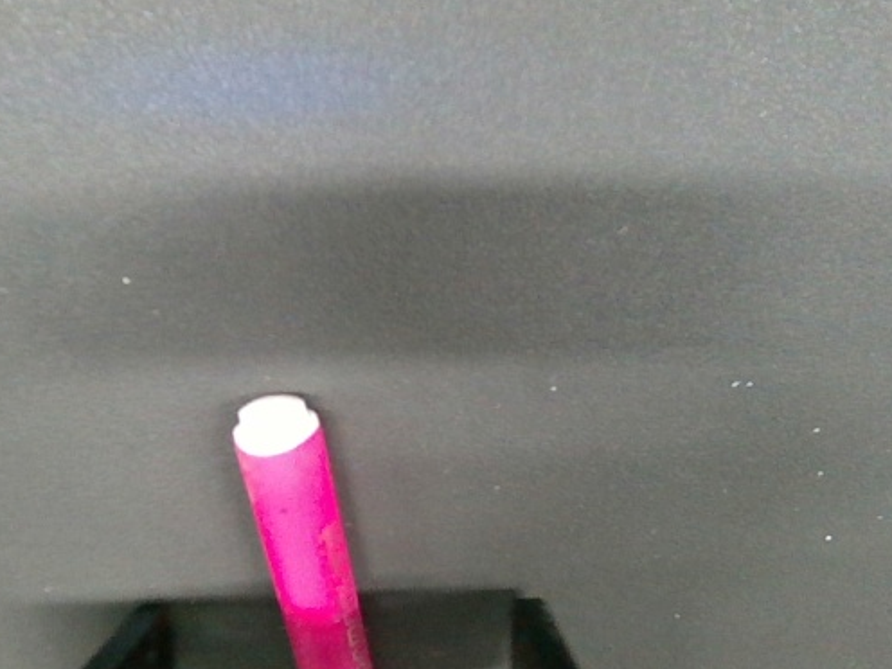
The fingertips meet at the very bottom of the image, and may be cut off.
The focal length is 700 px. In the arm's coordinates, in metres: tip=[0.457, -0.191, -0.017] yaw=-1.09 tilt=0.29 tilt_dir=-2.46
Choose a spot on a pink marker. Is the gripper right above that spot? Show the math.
Pink marker: at (315, 601)
Going straight down, the gripper lands at: (344, 656)
Error right in the image ≈ -0.005 m
Error up in the image ≈ 0.032 m
Image right, in the arm's axes = (cos(yaw), sin(yaw)) = (cos(-1.09), sin(-1.09)) = (0.462, -0.887)
Image up, in the arm's axes = (-sin(yaw), cos(yaw)) = (0.887, 0.462)
Move = error right × image right + error up × image up = -0.005 × (0.462, -0.887) + 0.032 × (0.887, 0.462) = (0.026, 0.019) m
New position = tip + move = (0.457, -0.191) + (0.026, 0.019) = (0.483, -0.172) m
Distance to move = √(0.026² + 0.019²) = 0.032 m
Lined up (within 0.02 m)? 0.032 ≥ 0.02, so no
